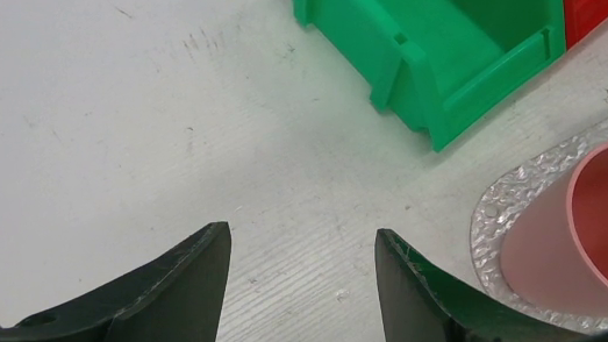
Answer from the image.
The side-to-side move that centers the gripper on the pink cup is 17 cm to the right.
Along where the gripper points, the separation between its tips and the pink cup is 6 cm.
